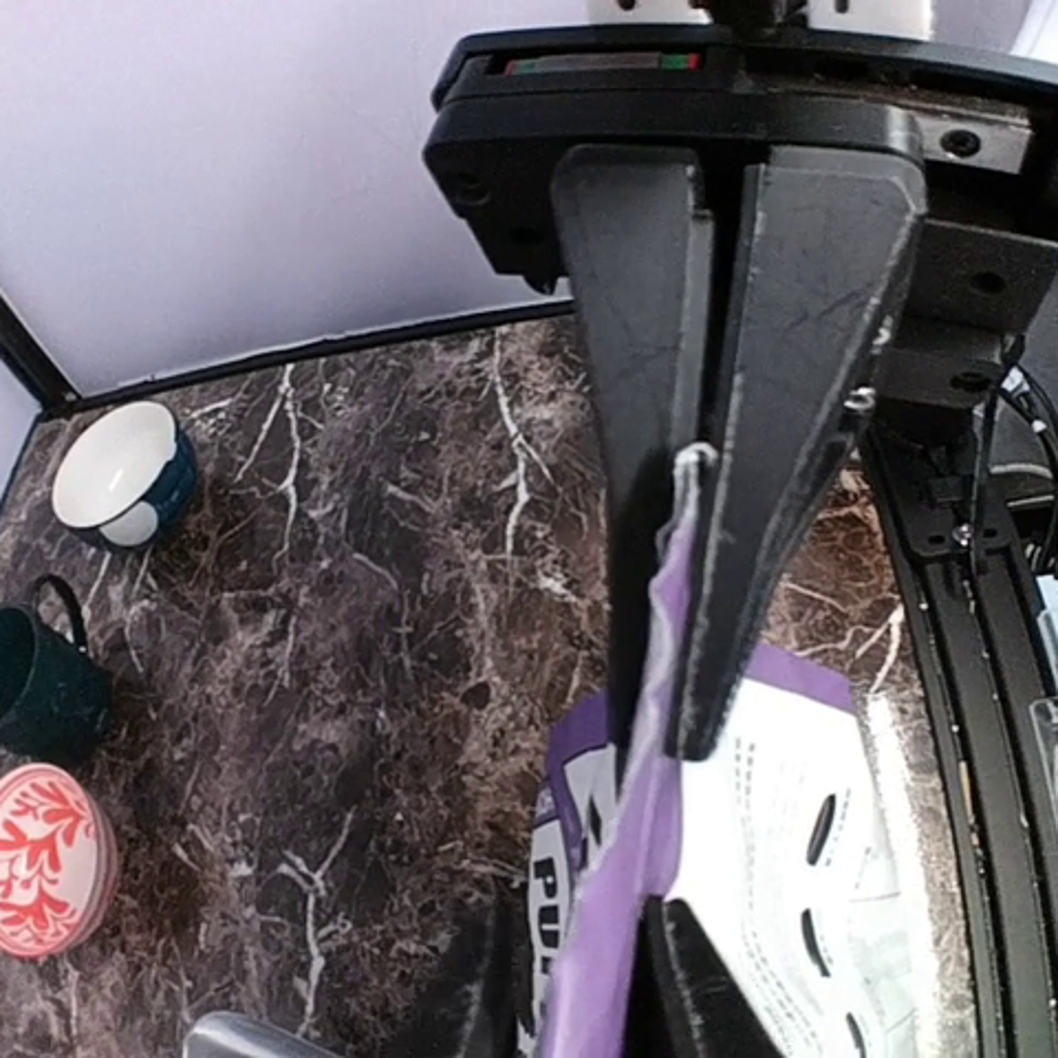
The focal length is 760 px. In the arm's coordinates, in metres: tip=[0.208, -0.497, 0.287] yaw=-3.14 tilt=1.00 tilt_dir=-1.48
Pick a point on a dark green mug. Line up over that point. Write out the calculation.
Dark green mug: at (49, 706)
Where the gripper would land: (657, 956)
Offset right in the image ≈ -0.344 m
Offset up in the image ≈ 0.112 m
Image right, in the arm's axes = (cos(yaw), sin(yaw)) = (cos(-3.14), sin(-3.14)) = (-1.000, -0.002)
Image up, in the arm's axes = (-sin(yaw), cos(yaw)) = (0.002, -1.000)
Move = offset right × image right + offset up × image up = -0.344 × (-1.000, -0.002) + 0.112 × (0.002, -1.000) = (0.344, -0.111) m
New position = tip + move = (0.208, -0.497) + (0.344, -0.111) = (0.552, -0.608) m
Distance to move = √(0.344² + (-0.111)²) = 0.361 m
Lined up to begin with (within 0.02 m)? 0.361 ≥ 0.02, so no
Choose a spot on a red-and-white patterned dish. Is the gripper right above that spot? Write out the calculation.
Red-and-white patterned dish: at (40, 860)
Where the gripper would land: (657, 956)
Offset right in the image ≈ -0.370 m
Offset up in the image ≈ 0.023 m
Image right, in the arm's axes = (cos(yaw), sin(yaw)) = (cos(-3.14), sin(-3.14)) = (-1.000, -0.002)
Image up, in the arm's axes = (-sin(yaw), cos(yaw)) = (0.002, -1.000)
Move = offset right × image right + offset up × image up = -0.370 × (-1.000, -0.002) + 0.023 × (0.002, -1.000) = (0.370, -0.022) m
New position = tip + move = (0.208, -0.497) + (0.370, -0.022) = (0.578, -0.519) m
Distance to move = √(0.370² + (-0.022)²) = 0.371 m
Lined up (within 0.02 m)? 0.371 ≥ 0.02, so no
